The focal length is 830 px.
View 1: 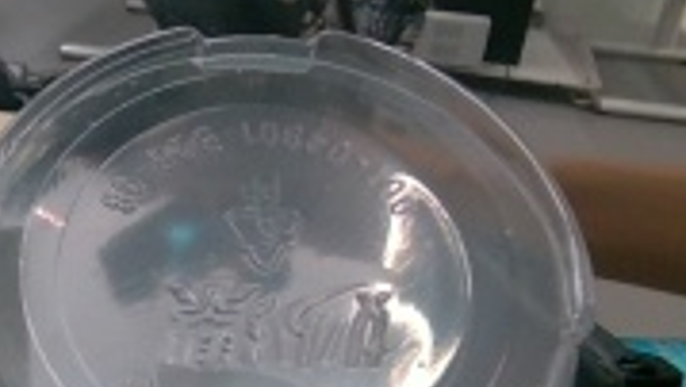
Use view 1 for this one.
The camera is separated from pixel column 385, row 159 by 97 mm.
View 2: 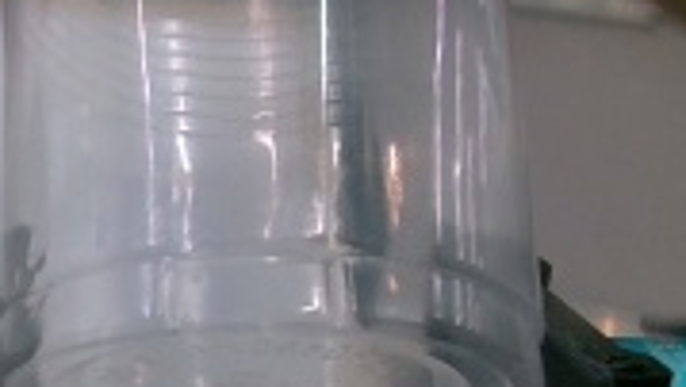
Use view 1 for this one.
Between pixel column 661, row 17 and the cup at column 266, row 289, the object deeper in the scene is pixel column 661, row 17.
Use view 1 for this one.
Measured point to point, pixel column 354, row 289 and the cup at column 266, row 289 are 9 mm apart.
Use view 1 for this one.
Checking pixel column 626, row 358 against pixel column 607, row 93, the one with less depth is pixel column 626, row 358.
